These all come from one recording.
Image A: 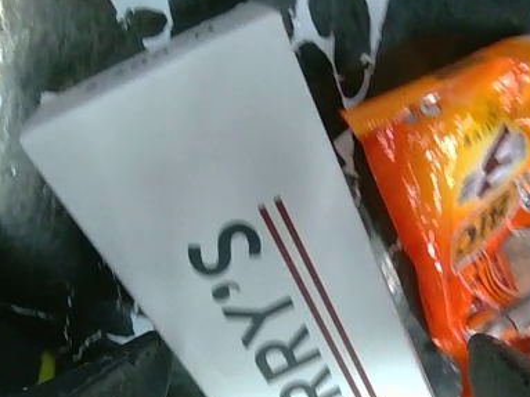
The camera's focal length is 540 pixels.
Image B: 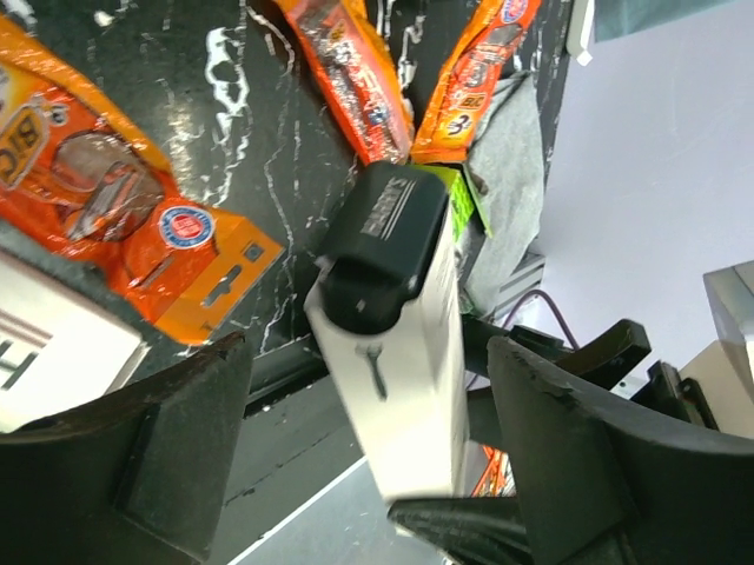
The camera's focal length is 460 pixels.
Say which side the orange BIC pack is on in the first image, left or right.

right

